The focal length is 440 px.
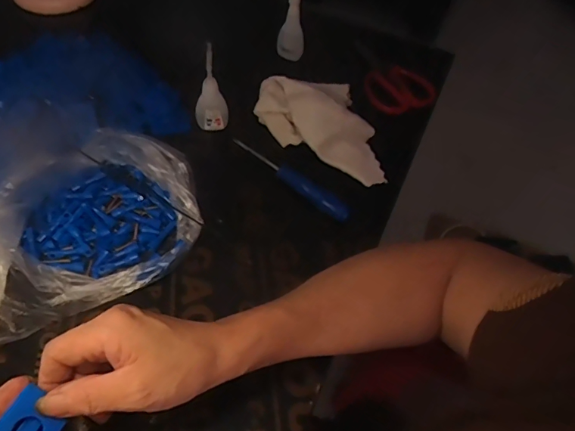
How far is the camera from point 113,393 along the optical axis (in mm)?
261

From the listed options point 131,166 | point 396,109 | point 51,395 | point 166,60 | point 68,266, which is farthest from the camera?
point 166,60

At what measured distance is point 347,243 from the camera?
42.6 cm

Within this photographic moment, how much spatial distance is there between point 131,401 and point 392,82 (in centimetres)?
46.6

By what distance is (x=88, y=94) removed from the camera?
0.488m

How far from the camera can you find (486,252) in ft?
1.207

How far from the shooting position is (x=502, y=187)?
100.9 cm

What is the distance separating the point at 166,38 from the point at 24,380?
69.4 centimetres

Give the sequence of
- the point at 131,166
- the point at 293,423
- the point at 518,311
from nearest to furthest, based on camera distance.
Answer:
the point at 518,311 < the point at 293,423 < the point at 131,166

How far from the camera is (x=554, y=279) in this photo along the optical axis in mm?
306

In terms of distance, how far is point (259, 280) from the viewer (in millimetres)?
403

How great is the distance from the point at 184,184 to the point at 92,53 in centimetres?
23.7

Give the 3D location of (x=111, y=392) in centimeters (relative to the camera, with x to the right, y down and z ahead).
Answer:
(-10.6, 10.7, 26.1)

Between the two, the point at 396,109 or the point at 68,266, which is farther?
the point at 396,109

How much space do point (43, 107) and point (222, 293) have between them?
0.978 ft

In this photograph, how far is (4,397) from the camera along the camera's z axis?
260 mm

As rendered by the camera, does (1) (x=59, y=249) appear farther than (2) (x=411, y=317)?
Yes

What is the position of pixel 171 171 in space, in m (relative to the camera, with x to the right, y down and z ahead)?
(-0.111, -0.042, 0.417)

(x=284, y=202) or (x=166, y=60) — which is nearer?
(x=284, y=202)

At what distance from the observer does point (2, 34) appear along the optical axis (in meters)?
0.604

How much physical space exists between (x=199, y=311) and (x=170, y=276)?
4.4 centimetres

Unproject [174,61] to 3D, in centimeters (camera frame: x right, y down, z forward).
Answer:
(-21.7, -29.4, 83.5)

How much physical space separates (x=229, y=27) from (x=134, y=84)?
28.1cm
